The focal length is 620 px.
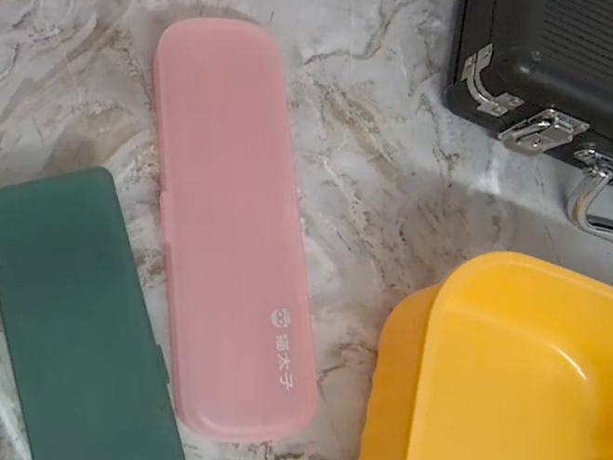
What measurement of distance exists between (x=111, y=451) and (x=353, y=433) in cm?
14.1

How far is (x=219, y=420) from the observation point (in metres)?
0.315

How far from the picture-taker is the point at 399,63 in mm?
430

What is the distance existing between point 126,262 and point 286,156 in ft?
0.356

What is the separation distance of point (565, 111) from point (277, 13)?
0.170 meters

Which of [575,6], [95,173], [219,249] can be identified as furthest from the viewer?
[575,6]

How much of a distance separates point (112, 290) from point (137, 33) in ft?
0.483

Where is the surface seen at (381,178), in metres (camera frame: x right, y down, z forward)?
(0.040, -0.030, 0.408)

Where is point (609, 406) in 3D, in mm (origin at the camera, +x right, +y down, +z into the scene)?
(161, 92, 420)

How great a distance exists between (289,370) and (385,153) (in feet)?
0.480

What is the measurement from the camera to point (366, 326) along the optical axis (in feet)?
1.259

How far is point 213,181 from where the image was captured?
33.8cm

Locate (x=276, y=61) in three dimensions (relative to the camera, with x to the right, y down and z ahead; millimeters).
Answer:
(-20, -90, 366)

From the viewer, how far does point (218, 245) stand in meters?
0.335

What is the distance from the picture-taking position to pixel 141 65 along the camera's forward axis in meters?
0.350

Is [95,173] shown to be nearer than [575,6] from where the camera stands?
Yes

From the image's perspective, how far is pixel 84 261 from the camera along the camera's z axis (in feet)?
0.953

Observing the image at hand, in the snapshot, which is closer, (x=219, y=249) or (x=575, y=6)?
(x=219, y=249)

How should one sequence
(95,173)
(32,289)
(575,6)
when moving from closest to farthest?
(32,289) → (95,173) → (575,6)

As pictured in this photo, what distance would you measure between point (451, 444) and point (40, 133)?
10.98 inches

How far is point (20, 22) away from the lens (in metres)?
0.319

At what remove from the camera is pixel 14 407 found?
28.4 cm
